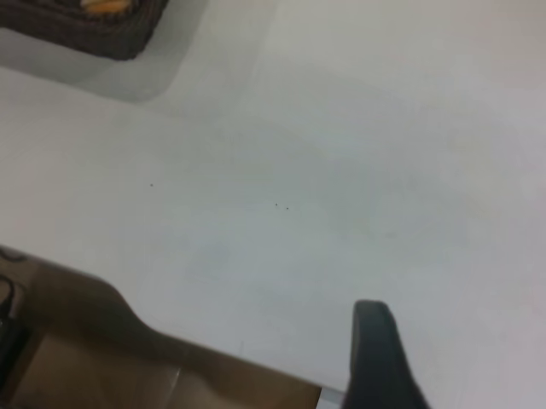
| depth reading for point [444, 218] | 0.44 m |
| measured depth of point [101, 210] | 0.43 m |
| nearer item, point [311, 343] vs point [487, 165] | Point [311, 343] |
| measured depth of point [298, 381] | 0.40 m |
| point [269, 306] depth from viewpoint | 0.41 m |
